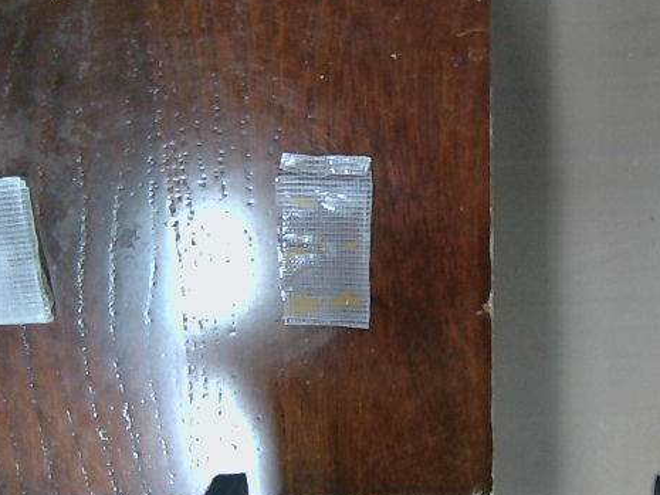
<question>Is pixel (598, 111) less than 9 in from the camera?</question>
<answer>nope</answer>
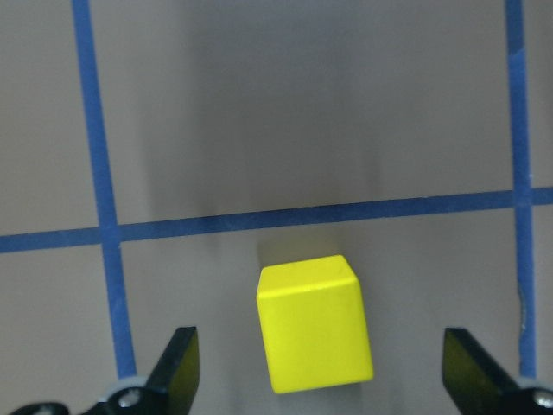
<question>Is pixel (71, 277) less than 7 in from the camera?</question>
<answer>nope</answer>
